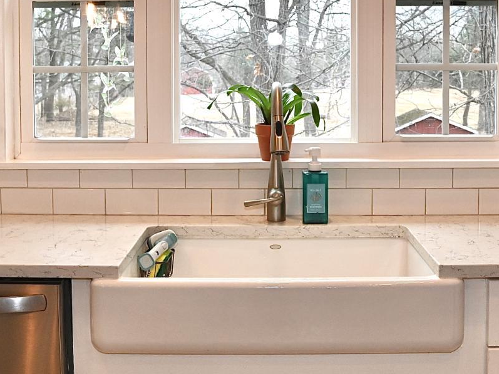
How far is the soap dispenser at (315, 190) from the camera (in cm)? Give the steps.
Endpoints: (315, 146), (315, 224)
True size ≈ 21.2 cm
Size in the image = 224 - 146 = 78 px
Focal length ≈ 850 px
Depth = focal length · true size / size in the image = 850 · 21.2 / 78 = 231.0 cm
